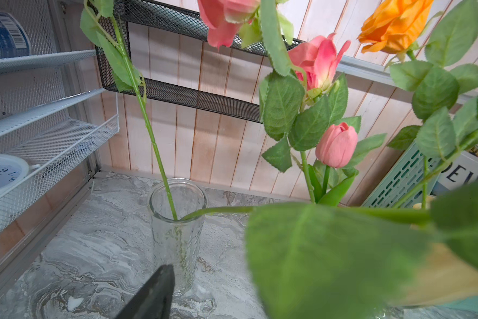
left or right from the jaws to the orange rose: right
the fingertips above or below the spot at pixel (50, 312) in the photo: above
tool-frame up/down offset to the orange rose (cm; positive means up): 12.6
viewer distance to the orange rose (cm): 19.9
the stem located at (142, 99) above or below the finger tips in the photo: above
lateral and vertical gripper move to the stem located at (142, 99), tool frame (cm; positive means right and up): (-9.8, 5.8)
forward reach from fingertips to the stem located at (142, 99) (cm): 14.8
